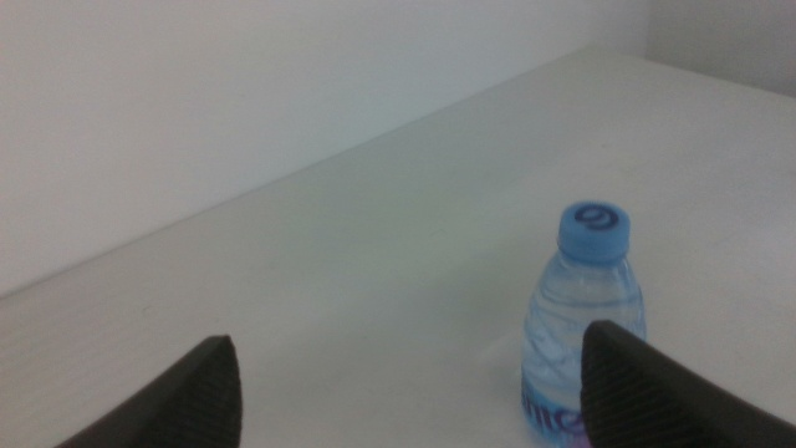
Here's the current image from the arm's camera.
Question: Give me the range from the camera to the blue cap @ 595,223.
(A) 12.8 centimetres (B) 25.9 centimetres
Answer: B

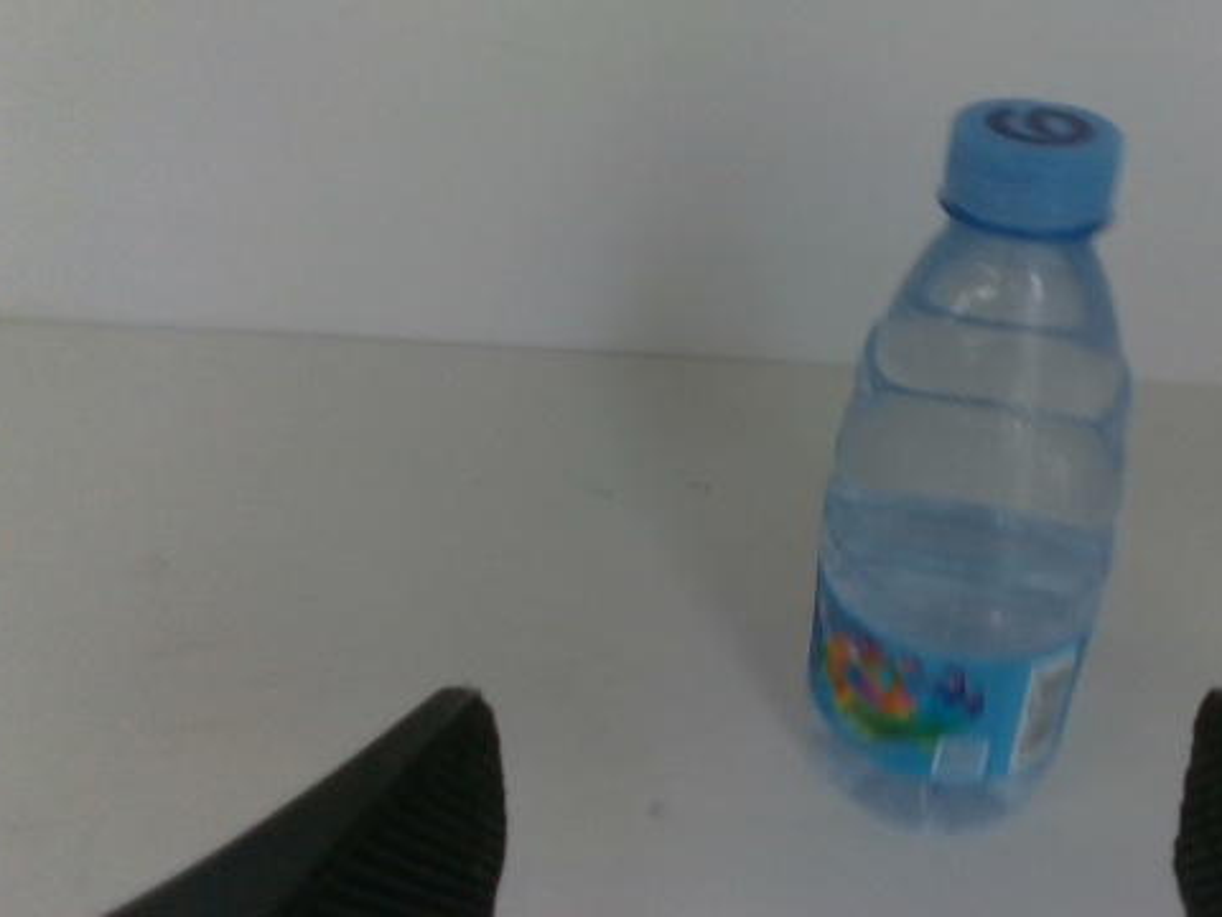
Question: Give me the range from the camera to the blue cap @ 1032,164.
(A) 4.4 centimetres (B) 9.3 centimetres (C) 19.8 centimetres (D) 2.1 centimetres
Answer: C

